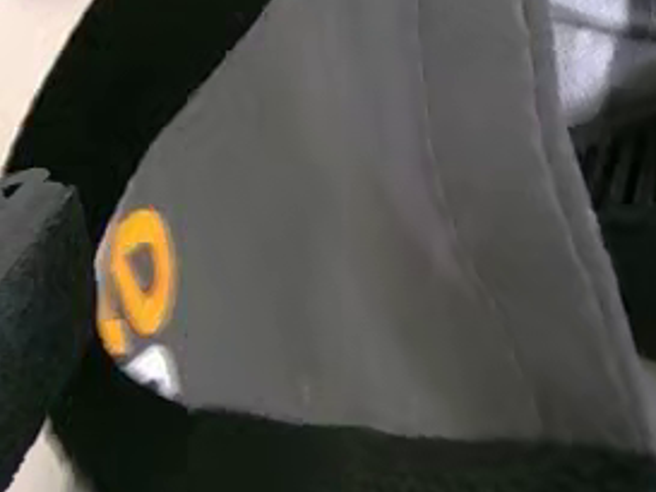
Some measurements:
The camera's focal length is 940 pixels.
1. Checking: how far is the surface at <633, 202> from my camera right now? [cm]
About 16.5 cm from the camera.
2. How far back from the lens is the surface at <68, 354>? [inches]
Roughly 4.7 in from the viewpoint.
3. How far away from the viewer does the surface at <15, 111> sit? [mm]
Roughly 464 mm.
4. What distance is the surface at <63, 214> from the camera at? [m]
About 0.113 m.
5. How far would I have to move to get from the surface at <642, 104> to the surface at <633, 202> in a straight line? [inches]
I'd say 1.1 in.
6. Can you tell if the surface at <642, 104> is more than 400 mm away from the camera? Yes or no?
No.
